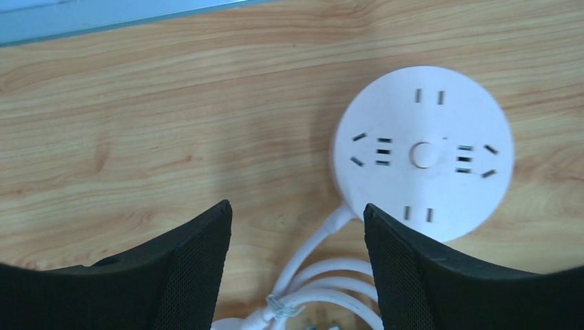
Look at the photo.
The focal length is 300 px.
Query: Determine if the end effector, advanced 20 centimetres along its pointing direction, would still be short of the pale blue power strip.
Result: No
